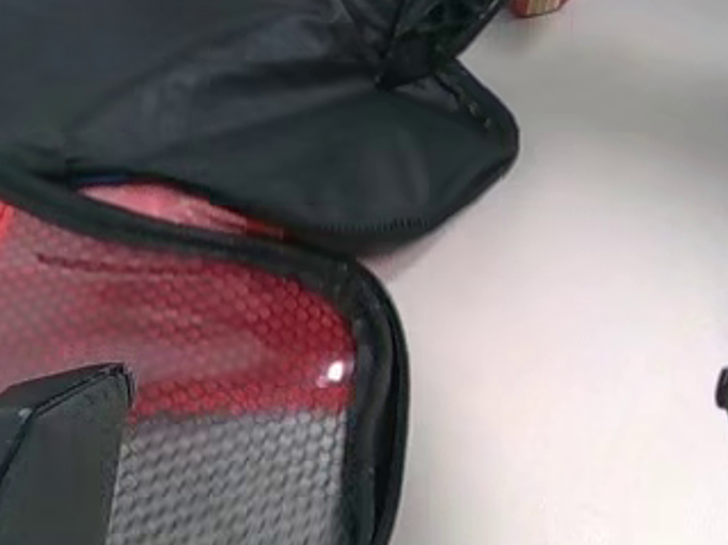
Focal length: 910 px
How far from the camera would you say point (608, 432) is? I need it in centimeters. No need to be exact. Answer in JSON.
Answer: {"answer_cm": 21}
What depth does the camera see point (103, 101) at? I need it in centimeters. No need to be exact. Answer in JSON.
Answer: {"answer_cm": 29}
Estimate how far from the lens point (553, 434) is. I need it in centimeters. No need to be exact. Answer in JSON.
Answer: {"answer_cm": 21}
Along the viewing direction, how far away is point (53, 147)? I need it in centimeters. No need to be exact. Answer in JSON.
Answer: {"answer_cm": 27}
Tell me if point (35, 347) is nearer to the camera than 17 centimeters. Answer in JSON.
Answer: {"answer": false}
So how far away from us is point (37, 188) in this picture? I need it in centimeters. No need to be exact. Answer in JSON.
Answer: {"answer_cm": 24}
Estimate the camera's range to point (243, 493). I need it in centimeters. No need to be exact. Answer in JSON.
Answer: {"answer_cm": 19}
